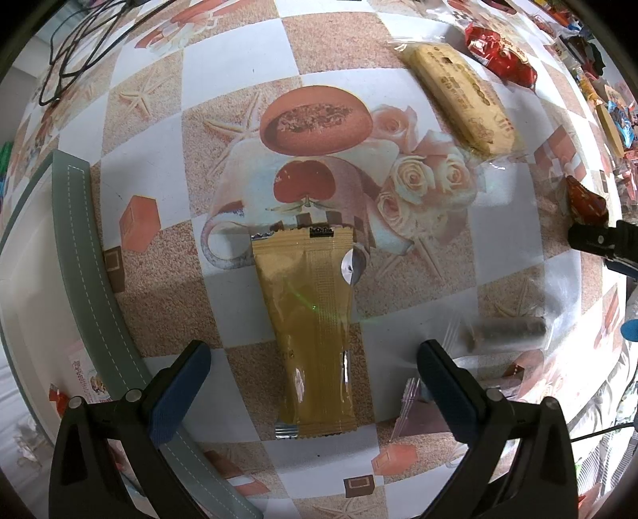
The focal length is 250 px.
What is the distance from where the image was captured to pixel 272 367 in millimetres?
110

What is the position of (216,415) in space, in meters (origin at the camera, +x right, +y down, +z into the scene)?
(-0.054, 0.079, 0.112)

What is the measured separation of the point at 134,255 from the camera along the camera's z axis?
0.343 ft

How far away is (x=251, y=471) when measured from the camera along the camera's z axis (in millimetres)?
117

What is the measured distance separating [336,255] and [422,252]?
0.141ft

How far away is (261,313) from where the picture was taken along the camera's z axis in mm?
108

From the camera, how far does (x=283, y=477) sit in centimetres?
11.7

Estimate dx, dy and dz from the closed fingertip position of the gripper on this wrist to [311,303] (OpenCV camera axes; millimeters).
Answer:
(0, -22, -34)

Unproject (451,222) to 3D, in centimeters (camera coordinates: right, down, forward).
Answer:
(6.8, -2.4, 10.5)

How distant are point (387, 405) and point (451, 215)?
0.336ft

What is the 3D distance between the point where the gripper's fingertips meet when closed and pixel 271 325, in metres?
0.031

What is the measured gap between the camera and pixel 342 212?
104 mm

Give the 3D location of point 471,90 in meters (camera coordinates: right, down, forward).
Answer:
(0.086, -0.098, 0.084)

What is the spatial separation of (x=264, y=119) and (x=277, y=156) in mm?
22

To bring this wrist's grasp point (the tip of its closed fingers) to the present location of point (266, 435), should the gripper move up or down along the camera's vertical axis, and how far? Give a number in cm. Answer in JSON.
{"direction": "down", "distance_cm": 5.6}

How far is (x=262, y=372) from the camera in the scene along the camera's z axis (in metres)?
0.110

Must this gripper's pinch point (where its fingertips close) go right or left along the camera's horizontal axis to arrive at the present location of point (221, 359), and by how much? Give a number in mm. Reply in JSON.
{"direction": "left", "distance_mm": 45}

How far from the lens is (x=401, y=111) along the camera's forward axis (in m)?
0.099

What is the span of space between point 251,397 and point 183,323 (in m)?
0.051

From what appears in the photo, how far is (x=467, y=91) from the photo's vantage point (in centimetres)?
8.5

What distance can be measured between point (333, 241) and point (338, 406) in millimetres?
74

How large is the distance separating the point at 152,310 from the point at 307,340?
82 millimetres
